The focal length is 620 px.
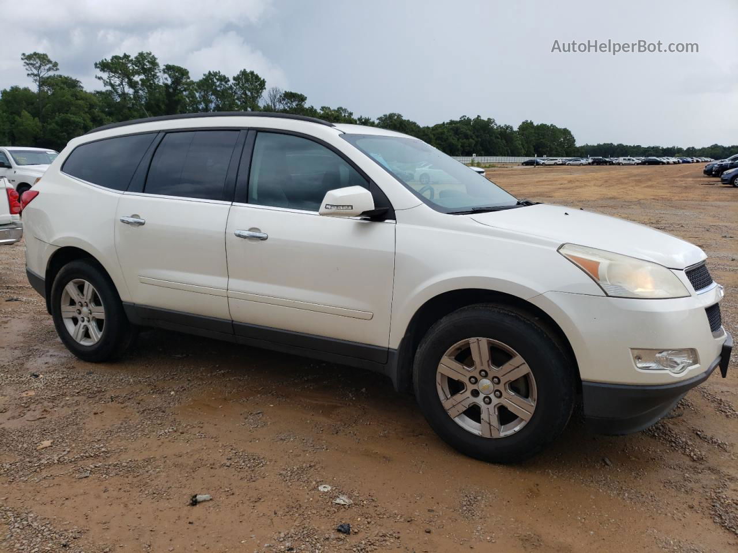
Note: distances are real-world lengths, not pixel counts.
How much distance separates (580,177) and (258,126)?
39002 millimetres

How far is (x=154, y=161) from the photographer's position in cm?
452

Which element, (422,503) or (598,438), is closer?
(422,503)

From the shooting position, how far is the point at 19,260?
9945 mm

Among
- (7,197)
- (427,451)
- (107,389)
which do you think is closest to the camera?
(427,451)

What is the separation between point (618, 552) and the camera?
2.60 metres

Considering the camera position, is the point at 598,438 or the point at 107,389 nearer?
the point at 598,438

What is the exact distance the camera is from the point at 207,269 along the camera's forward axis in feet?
13.4

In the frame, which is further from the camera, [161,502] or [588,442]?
[588,442]

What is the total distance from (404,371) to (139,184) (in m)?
2.45

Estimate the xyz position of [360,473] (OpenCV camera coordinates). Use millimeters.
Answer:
(-44, 1031, 3211)

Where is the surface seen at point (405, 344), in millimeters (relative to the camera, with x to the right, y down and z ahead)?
(208, 385, 3498)

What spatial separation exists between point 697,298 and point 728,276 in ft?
19.6

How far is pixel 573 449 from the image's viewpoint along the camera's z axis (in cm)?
353

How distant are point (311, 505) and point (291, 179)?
1986mm

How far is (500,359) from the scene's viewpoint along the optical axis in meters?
3.22

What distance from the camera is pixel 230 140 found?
13.8 feet

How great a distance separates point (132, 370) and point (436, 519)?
294cm

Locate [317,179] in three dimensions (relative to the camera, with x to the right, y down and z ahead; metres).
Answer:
(-0.32, -0.61, 3.84)

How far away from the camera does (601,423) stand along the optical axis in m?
3.04

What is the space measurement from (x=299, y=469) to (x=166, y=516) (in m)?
0.71

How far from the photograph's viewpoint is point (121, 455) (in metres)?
3.41

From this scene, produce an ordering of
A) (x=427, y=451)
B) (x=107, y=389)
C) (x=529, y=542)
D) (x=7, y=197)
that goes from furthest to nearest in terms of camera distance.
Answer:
(x=7, y=197), (x=107, y=389), (x=427, y=451), (x=529, y=542)
